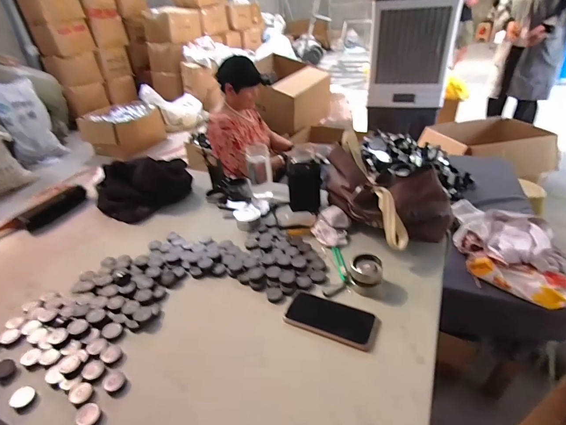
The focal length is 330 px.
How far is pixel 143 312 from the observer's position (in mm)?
647

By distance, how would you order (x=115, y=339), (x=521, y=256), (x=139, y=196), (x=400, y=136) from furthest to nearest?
(x=400, y=136) > (x=139, y=196) > (x=521, y=256) > (x=115, y=339)

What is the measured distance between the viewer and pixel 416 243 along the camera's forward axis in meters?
0.769

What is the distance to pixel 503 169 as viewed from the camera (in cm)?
129.6

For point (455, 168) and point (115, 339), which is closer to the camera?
point (115, 339)

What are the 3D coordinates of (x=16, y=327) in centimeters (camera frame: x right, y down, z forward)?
(-52.5, 22.7, 64.0)

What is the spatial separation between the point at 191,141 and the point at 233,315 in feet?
6.724

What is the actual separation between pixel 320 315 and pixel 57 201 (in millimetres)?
897

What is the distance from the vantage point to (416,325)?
1.961 feet

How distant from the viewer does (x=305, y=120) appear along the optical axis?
2.388 meters

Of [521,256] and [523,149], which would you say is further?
[523,149]

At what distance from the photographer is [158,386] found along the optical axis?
21.22 inches

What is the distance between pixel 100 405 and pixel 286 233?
0.508 meters

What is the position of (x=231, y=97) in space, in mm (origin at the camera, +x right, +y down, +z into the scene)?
(-245, -542, 1548)

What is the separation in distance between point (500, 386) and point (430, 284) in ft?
2.372

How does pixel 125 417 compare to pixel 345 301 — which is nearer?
pixel 125 417

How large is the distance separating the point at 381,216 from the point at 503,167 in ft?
2.917

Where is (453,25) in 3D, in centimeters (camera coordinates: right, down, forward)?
(109.5, -120.4, 212.5)

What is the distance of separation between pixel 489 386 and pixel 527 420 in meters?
0.214

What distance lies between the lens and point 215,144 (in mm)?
1551

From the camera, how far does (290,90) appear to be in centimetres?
218.9

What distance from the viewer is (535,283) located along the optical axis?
860 millimetres

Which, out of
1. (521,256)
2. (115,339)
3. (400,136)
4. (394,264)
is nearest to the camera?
(115,339)
